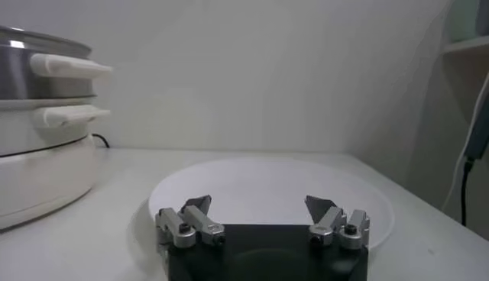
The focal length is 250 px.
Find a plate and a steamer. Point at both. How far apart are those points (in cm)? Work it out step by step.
Plate: at (267, 187), depth ≈ 42.8 cm
Steamer: at (45, 153), depth ≈ 30.5 cm
Difference in the image plane ≈ 29.0 cm
Depth difference = 42.8 - 30.5 = 12.3 cm
Distance = √(difference in the image plane² + depth difference²) = √(29.0² + 12.3²) = 31.5 cm
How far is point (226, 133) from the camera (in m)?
0.663
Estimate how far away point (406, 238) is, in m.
0.293
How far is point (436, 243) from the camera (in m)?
0.285
